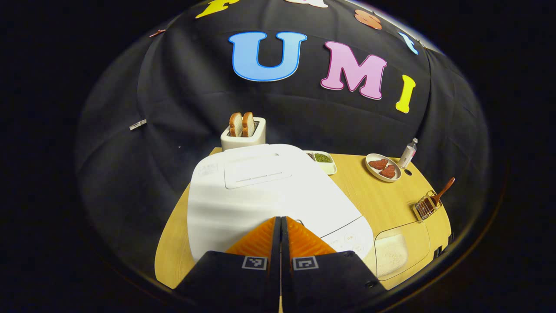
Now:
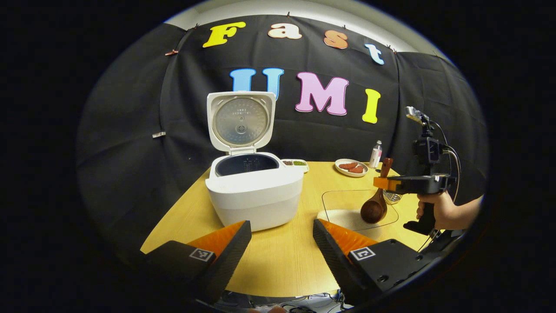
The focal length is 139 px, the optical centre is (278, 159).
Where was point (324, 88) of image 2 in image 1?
[359, 64]
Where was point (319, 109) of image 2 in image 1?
[351, 89]
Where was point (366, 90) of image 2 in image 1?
[403, 76]
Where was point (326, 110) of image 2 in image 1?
[359, 91]
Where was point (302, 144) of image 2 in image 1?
[326, 131]
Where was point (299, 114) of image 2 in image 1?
[325, 92]
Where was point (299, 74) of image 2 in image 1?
[327, 43]
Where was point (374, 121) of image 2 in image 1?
[406, 110]
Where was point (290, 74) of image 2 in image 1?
[315, 41]
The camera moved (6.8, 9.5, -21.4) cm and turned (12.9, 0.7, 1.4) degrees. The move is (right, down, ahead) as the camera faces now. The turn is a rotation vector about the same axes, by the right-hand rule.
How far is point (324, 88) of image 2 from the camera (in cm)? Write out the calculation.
In image 1: (359, 64)
Lens distortion: too large to triangulate
Estimated depth ≈ 72.3 cm
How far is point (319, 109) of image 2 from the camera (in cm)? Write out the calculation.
In image 1: (351, 89)
Lens distortion: too large to triangulate
Estimated depth ≈ 78.8 cm
